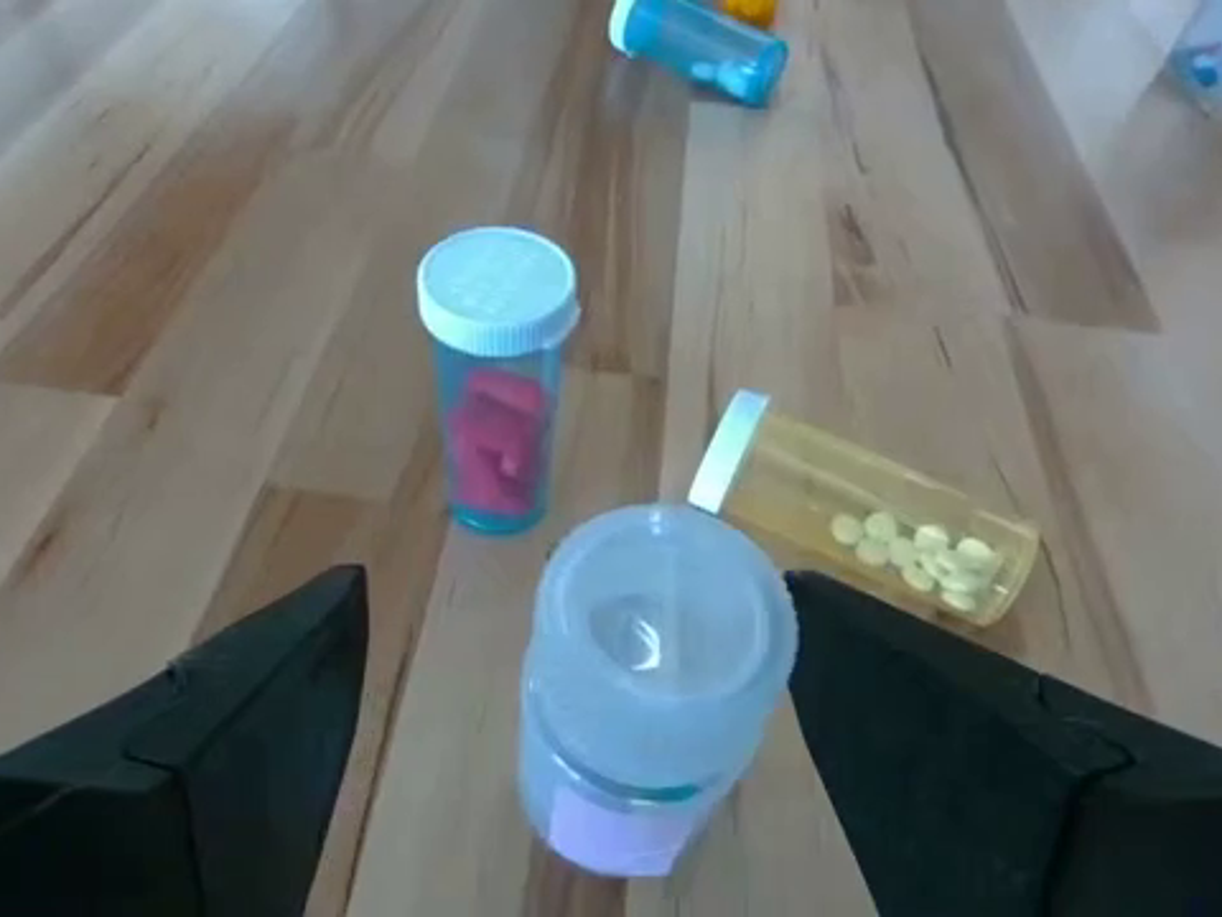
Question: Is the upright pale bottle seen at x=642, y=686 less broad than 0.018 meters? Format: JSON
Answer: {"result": false}

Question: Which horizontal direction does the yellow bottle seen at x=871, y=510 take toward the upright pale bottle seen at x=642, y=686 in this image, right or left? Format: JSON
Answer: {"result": "left"}

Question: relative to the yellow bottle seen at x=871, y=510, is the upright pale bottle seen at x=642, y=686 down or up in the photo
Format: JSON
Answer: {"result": "down"}

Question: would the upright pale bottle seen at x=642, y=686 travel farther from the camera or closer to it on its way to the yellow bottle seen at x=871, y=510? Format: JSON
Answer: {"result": "farther"}

